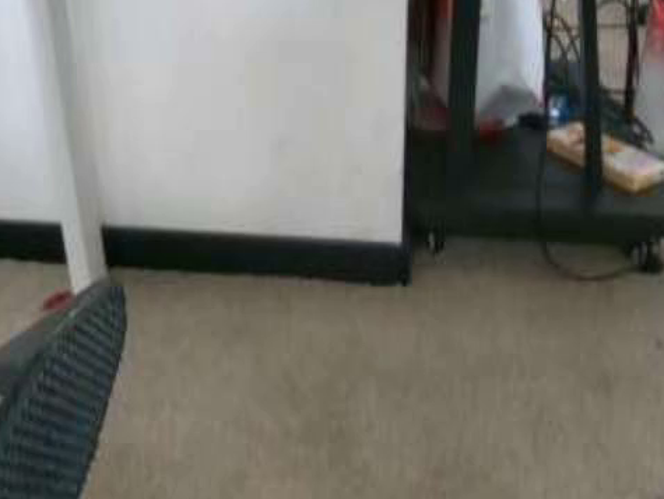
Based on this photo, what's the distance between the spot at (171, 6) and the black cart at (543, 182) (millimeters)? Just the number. 579
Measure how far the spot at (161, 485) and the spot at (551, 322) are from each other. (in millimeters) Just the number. 518
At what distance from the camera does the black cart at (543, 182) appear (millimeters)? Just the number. 1043
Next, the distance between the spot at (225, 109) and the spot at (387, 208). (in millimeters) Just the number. 242
